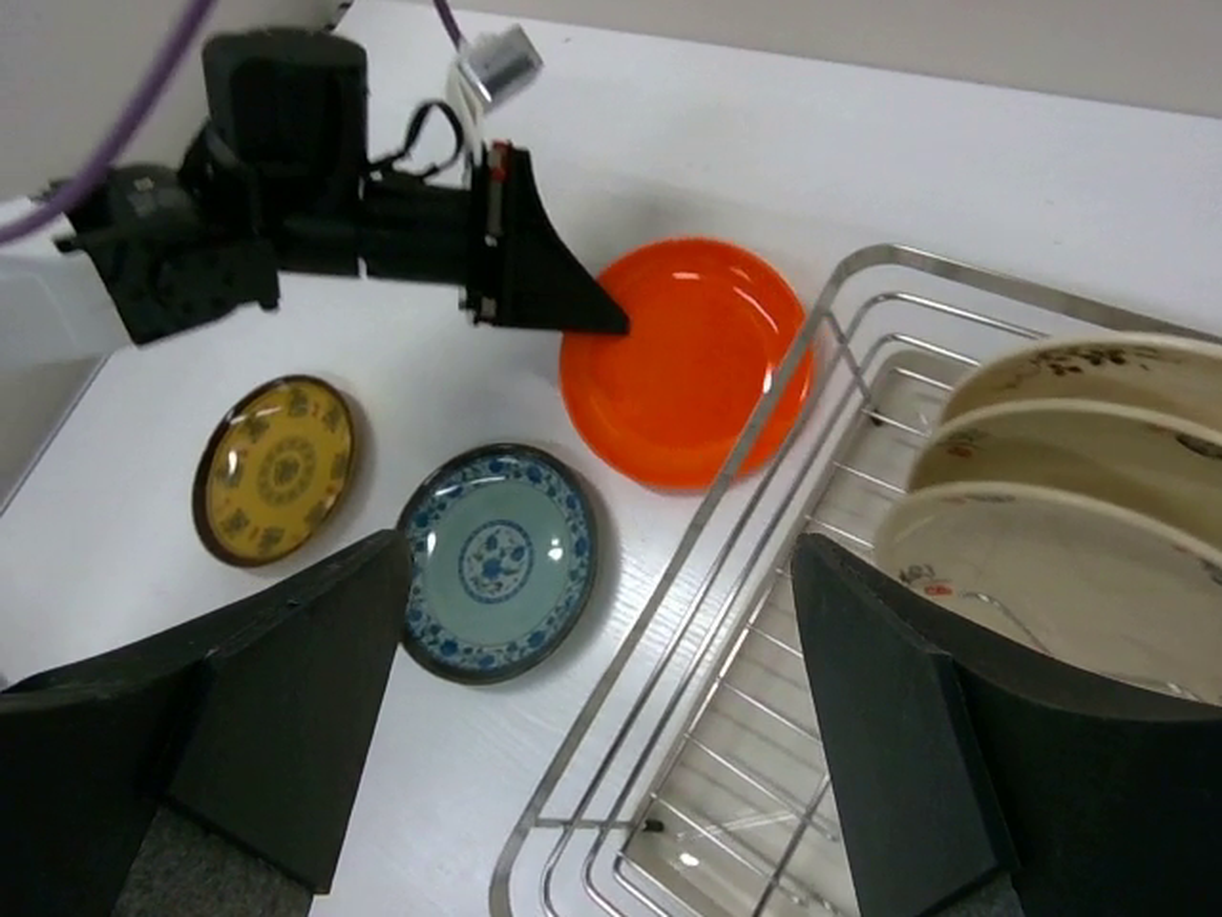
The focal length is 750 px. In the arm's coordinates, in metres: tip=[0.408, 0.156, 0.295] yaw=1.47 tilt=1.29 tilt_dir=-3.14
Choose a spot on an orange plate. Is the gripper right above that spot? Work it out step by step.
Orange plate: at (659, 400)
Spot straight below the gripper: (804, 688)
Error right in the picture ≈ -0.072 m
Error up in the picture ≈ 0.171 m
Picture right, in the arm's axes = (cos(yaw), sin(yaw)) = (cos(1.47), sin(1.47)) = (0.101, 0.995)
Picture up, in the arm's axes = (-sin(yaw), cos(yaw)) = (-0.995, 0.101)
Move = error right * picture right + error up * picture up = -0.072 * (0.101, 0.995) + 0.171 * (-0.995, 0.101) = (-0.177, -0.054) m
New position = tip + move = (0.408, 0.156) + (-0.177, -0.054) = (0.231, 0.102) m
Distance to move = sqrt((-0.177)^2 + (-0.054)^2) = 0.185 m
Lined up (within 0.02 m)? 0.185 >= 0.02, so no
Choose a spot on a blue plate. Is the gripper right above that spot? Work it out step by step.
Blue plate: at (499, 526)
Spot straight below the gripper: (804, 688)
Error right in the picture ≈ -0.184 m
Error up in the picture ≈ 0.105 m
Picture right, in the arm's axes = (cos(yaw), sin(yaw)) = (cos(1.47), sin(1.47)) = (0.101, 0.995)
Picture up, in the arm's axes = (-sin(yaw), cos(yaw)) = (-0.995, 0.101)
Move = error right * picture right + error up * picture up = -0.184 * (0.101, 0.995) + 0.105 * (-0.995, 0.101) = (-0.123, -0.172) m
New position = tip + move = (0.408, 0.156) + (-0.123, -0.172) = (0.285, -0.016) m
Distance to move = sqrt((-0.123)^2 + (-0.172)^2) = 0.211 m
Lined up (within 0.02 m)? 0.211 >= 0.02, so no
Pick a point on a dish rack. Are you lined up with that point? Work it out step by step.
Dish rack: at (684, 801)
Spot straight below the gripper: (804, 688)
Error right in the picture ≈ -0.063 m
Error up in the picture ≈ -0.055 m
Picture right, in the arm's axes = (cos(yaw), sin(yaw)) = (cos(1.47), sin(1.47)) = (0.101, 0.995)
Picture up, in the arm's axes = (-sin(yaw), cos(yaw)) = (-0.995, 0.101)
Move = error right * picture right + error up * picture up = -0.063 * (0.101, 0.995) + (-0.055) * (-0.995, 0.101) = (0.048, -0.068) m
New position = tip + move = (0.408, 0.156) + (0.048, -0.068) = (0.456, 0.088) m
Distance to move = sqrt(0.048^2 + (-0.068)^2) = 0.083 m
Lined up (within 0.02 m)? 0.083 >= 0.02, so no
